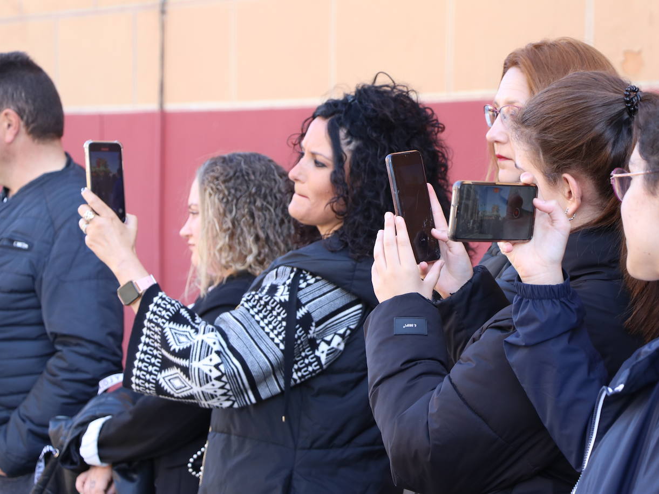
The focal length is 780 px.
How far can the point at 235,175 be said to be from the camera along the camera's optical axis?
2845mm

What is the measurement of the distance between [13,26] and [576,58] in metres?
4.65

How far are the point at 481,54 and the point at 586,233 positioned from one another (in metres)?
2.28

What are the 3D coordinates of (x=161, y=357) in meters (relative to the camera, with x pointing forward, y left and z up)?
(2.18, 0.46, -0.31)

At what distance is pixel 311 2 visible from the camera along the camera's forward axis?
4.33 m

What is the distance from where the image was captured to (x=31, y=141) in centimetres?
318

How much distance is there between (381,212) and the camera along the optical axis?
7.47 ft

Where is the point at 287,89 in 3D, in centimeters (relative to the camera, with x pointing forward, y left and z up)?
(444, 24, 89)

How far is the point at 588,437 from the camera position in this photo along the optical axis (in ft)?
4.33

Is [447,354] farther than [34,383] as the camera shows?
No

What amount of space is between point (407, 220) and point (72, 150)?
162 inches

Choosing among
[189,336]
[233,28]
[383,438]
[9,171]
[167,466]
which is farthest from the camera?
[233,28]

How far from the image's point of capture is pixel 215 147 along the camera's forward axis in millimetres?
4745

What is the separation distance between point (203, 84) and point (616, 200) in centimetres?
362

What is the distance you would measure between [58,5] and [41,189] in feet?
9.23

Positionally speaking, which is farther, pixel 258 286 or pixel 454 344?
pixel 258 286

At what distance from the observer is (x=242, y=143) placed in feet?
15.1

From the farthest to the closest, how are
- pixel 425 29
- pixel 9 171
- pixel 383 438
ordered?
pixel 425 29 > pixel 9 171 > pixel 383 438

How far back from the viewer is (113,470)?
262 cm

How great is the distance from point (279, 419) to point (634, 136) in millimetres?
1213

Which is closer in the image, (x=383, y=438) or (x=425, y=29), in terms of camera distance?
(x=383, y=438)

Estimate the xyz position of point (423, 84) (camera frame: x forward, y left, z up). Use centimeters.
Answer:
(388, -47, 80)

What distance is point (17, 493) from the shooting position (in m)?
2.97
